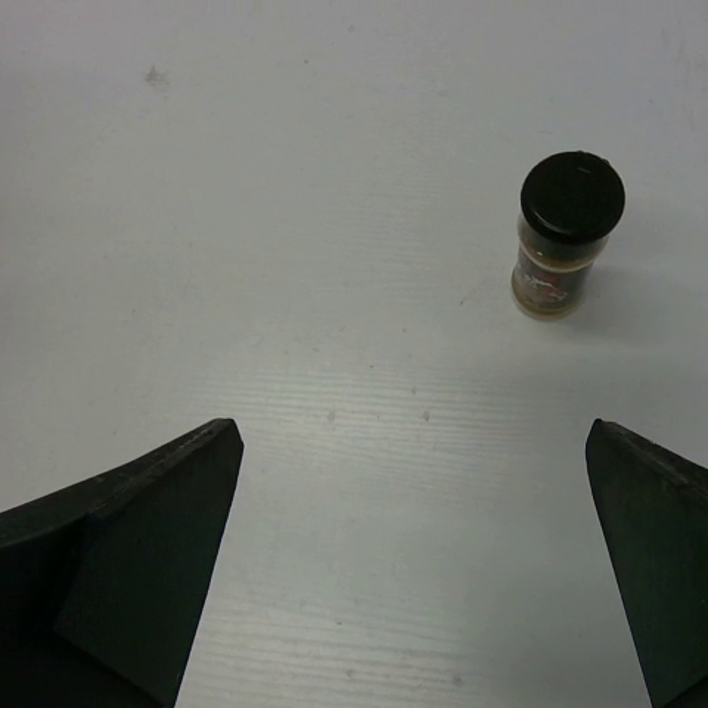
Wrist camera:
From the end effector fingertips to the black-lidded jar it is 13.1 cm.
